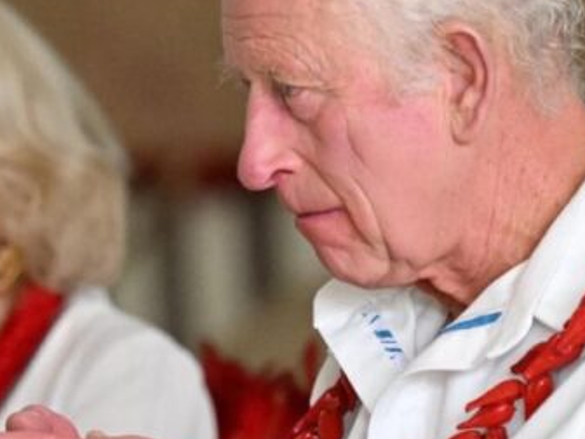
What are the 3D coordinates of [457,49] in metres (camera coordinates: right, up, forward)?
(0.12, 0.12, 3.30)

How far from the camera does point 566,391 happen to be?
10.6 ft

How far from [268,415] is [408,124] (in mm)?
1885

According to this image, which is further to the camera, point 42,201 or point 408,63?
point 42,201

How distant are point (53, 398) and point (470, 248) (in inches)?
63.3

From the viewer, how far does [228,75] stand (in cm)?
353

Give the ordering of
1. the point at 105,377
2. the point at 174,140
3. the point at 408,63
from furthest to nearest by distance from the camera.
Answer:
the point at 174,140 → the point at 105,377 → the point at 408,63

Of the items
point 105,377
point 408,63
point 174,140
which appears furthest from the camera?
point 174,140

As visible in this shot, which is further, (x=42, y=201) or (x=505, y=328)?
(x=42, y=201)

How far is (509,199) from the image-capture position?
343cm

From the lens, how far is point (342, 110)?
10.9 feet

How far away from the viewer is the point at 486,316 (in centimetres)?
348

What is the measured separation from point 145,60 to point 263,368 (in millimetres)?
3563

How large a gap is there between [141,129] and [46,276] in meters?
3.70

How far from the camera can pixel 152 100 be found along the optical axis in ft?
29.5

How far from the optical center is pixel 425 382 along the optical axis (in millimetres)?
3564

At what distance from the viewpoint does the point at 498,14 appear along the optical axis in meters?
3.30

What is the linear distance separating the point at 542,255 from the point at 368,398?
12.6 inches

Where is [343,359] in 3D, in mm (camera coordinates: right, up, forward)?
(42, -114, 3731)

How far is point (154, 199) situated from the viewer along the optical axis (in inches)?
361

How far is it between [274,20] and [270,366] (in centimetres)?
219

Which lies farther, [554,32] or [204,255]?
[204,255]

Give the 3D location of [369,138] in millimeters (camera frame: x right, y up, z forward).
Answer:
(56, 59, 3326)
